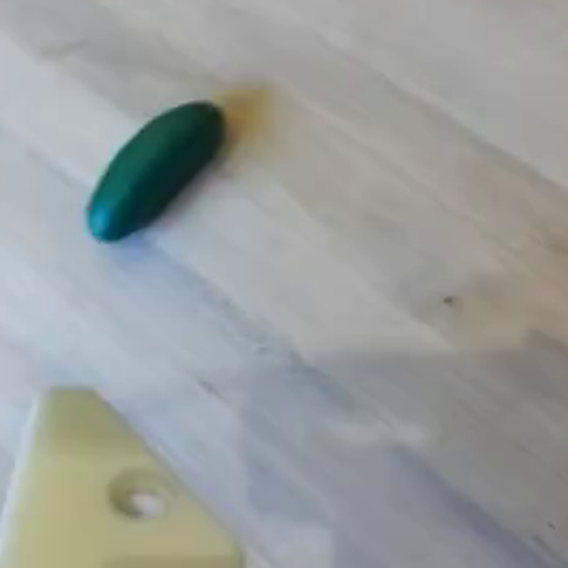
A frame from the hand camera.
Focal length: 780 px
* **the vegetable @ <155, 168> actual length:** 9 cm
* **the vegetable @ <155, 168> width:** 4 cm
